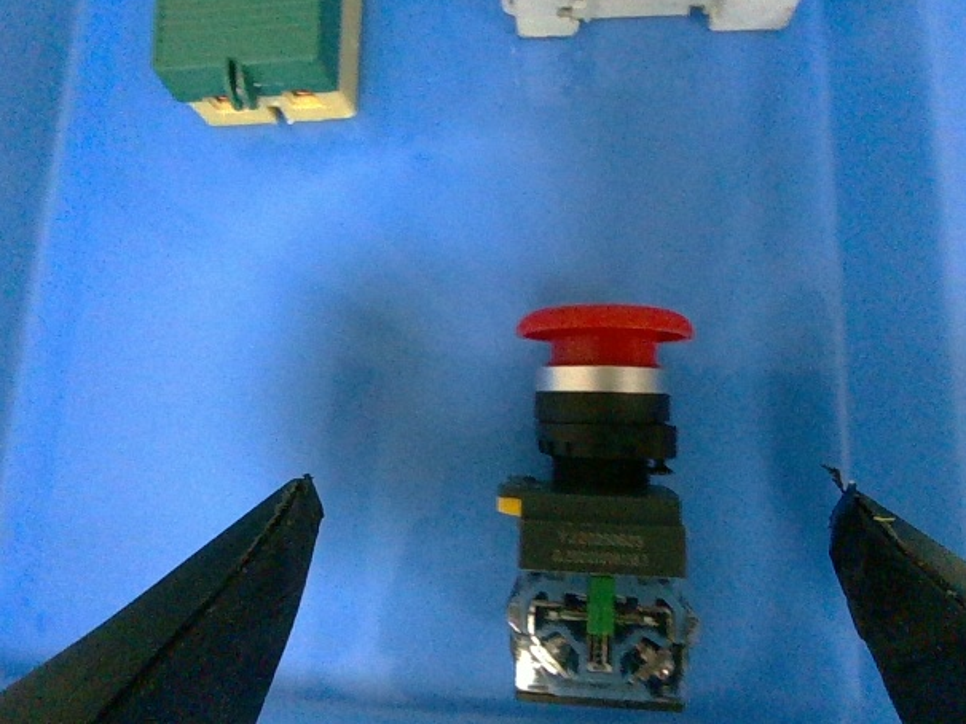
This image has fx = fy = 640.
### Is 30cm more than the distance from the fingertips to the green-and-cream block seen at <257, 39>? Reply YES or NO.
YES

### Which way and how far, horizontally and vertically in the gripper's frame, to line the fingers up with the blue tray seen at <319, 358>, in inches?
The sideways and vertical offset from the gripper's axis to the blue tray seen at <319, 358> is 2.4in left and 0.8in down.

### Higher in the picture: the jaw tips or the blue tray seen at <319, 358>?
In the picture, the blue tray seen at <319, 358> appears higher than the jaw tips.

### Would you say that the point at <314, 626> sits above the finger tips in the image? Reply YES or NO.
NO.

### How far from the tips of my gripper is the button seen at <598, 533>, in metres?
0.029m in a straight line.

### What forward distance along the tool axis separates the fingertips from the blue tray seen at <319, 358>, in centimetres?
Looks like 7.4cm.

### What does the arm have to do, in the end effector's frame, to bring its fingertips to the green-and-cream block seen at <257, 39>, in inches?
It's 2.9in left, 2.3in up and 4.0in forward in the gripper's frame.

